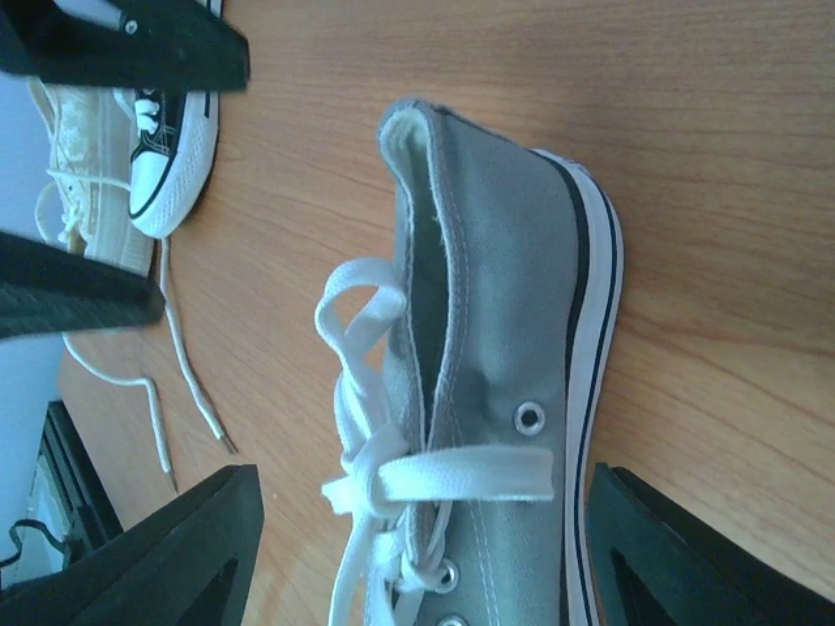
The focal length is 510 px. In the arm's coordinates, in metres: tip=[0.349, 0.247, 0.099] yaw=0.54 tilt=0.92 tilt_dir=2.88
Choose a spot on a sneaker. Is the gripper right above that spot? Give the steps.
Sneaker: at (493, 303)
Going straight down, the gripper lands at: (488, 480)
Gap right in the picture ~ -0.009 m
Gap up in the picture ~ 0.041 m
Picture right, in the arm's axes = (cos(yaw), sin(yaw)) = (cos(0.54), sin(0.54)) = (0.858, 0.514)
Picture up, in the arm's axes = (-sin(yaw), cos(yaw)) = (-0.514, 0.858)
Move = gap right * picture right + gap up * picture up = -0.009 * (0.858, 0.514) + 0.041 * (-0.514, 0.858) = (-0.029, 0.031) m
New position = tip + move = (0.349, 0.247) + (-0.029, 0.031) = (0.320, 0.278) m
Length of the move = sqrt((-0.029)**2 + 0.031**2) = 0.042 m
Lined up (within 0.02 m)? 0.042 >= 0.02, so no
